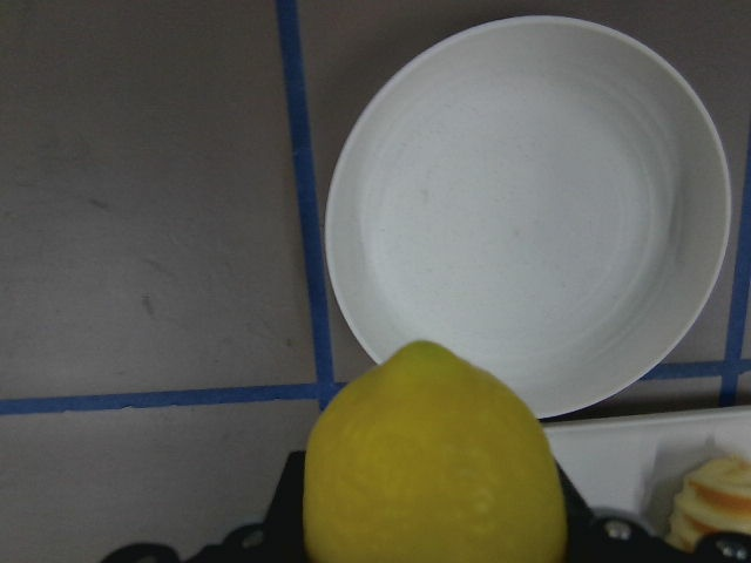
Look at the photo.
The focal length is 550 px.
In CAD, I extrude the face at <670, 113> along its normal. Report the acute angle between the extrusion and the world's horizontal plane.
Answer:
50°.
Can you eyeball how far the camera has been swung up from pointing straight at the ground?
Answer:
17°.
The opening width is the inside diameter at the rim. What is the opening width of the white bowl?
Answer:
19cm.
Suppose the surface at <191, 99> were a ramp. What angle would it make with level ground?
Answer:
0°.
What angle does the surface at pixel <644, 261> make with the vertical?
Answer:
78°.
